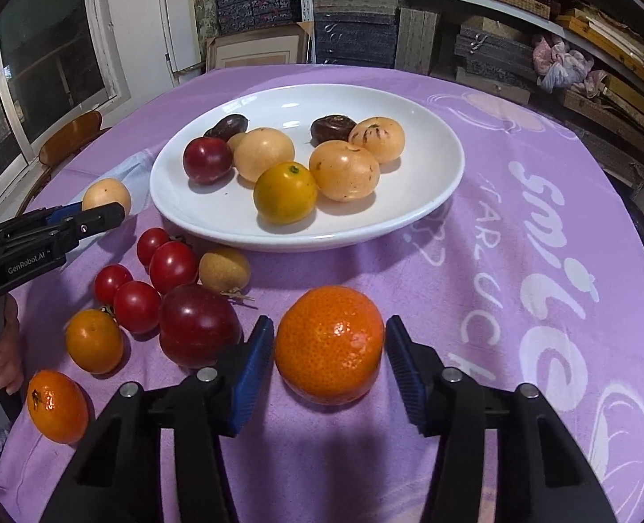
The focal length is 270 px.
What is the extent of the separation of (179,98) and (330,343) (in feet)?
1.926

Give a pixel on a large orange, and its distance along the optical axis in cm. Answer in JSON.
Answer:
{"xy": [329, 344], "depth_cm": 9.7}

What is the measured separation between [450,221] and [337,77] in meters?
0.375

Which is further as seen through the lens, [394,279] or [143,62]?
[143,62]

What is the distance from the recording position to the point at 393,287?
150mm

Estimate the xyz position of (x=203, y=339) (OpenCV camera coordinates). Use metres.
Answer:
(-0.051, 0.034, 0.107)

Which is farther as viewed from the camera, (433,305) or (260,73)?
(260,73)

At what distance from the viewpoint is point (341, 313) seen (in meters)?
0.104

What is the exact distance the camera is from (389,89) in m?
0.369

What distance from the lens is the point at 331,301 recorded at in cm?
10.8

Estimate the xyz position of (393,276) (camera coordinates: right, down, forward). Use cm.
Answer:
(4.1, 0.9, 15.4)

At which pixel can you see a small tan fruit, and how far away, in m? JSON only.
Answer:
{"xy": [224, 268], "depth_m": 0.138}

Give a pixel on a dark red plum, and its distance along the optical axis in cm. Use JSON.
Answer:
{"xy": [197, 324], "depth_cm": 10.7}

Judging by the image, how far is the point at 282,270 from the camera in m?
0.162

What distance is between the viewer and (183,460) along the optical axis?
4.3 centimetres

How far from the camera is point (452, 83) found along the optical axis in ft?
1.388

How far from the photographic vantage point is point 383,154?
7.40 inches

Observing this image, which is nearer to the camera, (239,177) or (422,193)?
(422,193)

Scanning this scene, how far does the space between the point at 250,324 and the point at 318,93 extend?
0.890 ft

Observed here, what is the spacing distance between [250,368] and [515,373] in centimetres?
12.6
